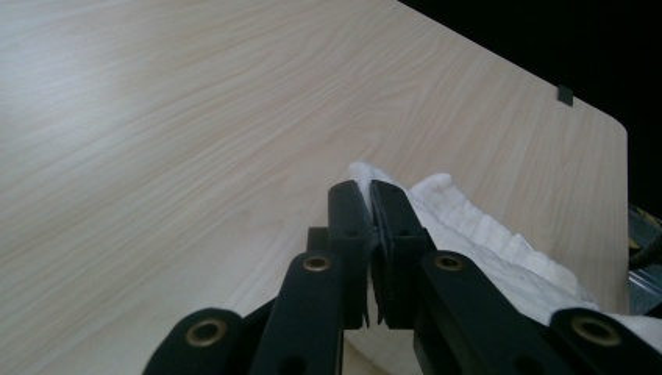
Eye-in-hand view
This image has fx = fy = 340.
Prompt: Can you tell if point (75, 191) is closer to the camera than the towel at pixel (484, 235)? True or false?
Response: true

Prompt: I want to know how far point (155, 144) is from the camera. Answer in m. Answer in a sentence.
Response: The depth of point (155, 144) is 0.234 m.

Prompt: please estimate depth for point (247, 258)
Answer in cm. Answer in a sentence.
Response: In this image, the depth of point (247, 258) is roughly 19.9 cm.

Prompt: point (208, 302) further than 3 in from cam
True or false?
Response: true

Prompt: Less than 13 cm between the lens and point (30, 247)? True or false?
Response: false

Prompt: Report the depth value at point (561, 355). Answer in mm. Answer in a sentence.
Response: The distance between the lens and point (561, 355) is 55 mm.

